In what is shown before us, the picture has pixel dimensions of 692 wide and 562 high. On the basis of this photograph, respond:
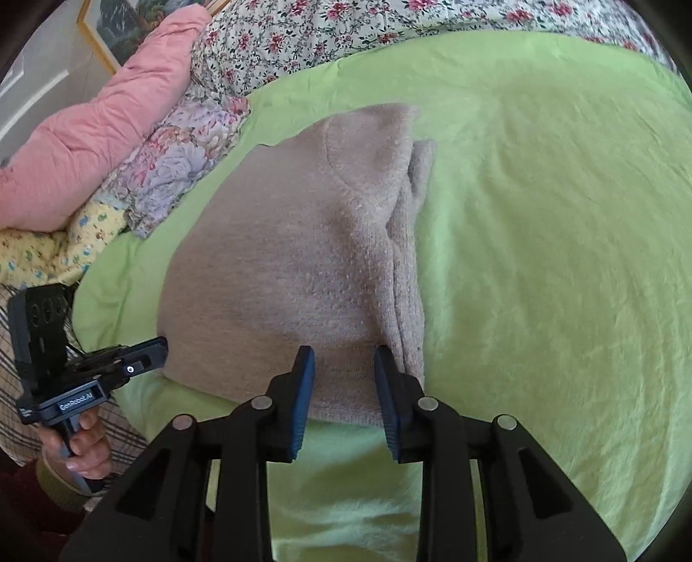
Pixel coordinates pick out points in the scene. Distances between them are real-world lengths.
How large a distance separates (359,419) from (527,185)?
0.205 meters

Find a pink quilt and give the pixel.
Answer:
(100, 126)

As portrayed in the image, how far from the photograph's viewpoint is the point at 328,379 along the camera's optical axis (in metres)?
0.127

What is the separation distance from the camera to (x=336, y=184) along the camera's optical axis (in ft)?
0.535

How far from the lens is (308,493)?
0.370 ft

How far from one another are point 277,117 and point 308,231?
51.3cm

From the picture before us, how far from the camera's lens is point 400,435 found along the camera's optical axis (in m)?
0.068

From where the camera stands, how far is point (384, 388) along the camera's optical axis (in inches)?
3.66

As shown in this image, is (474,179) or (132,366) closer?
(132,366)

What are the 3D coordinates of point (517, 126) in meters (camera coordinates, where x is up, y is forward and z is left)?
(0.181, 0.215, -0.197)

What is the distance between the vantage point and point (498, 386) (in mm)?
102

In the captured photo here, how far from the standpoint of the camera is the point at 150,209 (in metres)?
0.533

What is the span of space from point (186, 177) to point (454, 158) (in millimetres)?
636

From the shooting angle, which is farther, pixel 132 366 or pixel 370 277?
pixel 132 366

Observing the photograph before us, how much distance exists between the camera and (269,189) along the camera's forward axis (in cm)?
19.1

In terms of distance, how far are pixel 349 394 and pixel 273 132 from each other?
559 mm

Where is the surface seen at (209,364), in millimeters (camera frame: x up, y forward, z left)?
(-53, 156, 89)

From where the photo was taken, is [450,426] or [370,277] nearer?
[450,426]
